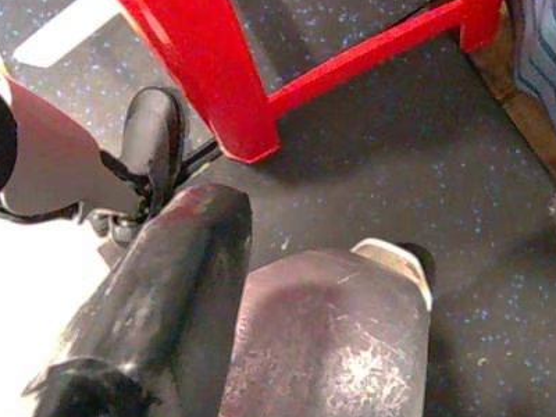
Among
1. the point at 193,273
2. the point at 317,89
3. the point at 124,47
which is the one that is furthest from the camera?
the point at 124,47

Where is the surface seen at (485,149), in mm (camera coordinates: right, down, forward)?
(237, -67, 622)

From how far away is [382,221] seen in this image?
644 millimetres

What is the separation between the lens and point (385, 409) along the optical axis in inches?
5.01

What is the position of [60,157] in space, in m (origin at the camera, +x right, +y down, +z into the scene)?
(-0.161, -0.038, 0.433)

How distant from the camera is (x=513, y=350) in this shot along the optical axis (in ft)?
2.019

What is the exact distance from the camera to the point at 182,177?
69.4 cm

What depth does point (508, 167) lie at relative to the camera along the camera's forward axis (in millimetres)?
617

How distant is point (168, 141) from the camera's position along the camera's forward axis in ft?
2.202

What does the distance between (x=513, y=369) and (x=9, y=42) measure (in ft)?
2.498

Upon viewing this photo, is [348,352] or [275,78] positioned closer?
[348,352]

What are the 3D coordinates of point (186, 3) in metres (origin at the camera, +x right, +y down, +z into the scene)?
(-0.054, -0.123, 0.340)

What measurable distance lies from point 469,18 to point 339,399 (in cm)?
50.1

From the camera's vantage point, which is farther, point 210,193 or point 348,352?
point 348,352

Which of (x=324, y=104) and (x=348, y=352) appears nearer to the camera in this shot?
(x=348, y=352)

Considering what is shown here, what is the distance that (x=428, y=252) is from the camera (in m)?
0.634

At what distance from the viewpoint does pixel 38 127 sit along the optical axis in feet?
1.315

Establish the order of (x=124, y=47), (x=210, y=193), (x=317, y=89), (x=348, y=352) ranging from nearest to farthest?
(x=210, y=193), (x=348, y=352), (x=317, y=89), (x=124, y=47)

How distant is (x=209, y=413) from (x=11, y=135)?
0.336m

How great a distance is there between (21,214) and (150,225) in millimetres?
384

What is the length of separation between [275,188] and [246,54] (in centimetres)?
26.0

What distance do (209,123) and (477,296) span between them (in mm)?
355

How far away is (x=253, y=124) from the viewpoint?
0.542 m
